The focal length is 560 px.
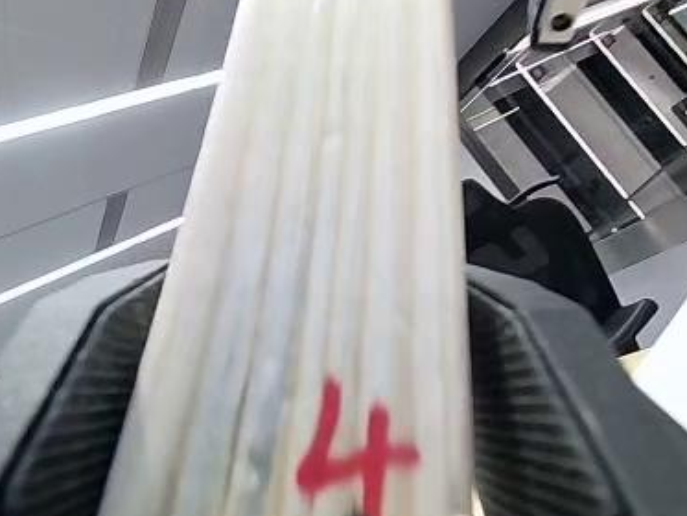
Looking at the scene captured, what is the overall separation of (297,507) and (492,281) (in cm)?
4.2

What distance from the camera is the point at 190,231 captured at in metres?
0.075

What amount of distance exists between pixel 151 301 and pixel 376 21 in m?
0.061

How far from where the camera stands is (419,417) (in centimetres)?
6.7

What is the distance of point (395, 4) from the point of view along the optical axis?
0.099 m

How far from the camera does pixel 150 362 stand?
2.56 inches

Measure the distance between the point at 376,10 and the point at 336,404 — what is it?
6.9 centimetres

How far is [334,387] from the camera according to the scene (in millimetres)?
66

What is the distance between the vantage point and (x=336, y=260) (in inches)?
2.94

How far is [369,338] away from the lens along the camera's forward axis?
70 mm

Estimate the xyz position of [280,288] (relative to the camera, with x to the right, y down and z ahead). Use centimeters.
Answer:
(-0.8, 0.4, 7.2)

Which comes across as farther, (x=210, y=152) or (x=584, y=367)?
(x=210, y=152)

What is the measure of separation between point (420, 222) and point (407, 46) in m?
0.035

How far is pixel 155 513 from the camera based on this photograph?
0.058 metres

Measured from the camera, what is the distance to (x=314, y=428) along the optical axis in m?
0.064

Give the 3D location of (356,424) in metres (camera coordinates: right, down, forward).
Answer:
(0.001, 0.019, 0.065)

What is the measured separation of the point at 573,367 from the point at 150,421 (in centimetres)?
4.8

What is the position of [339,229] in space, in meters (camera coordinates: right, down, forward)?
(-0.001, -0.004, 0.078)
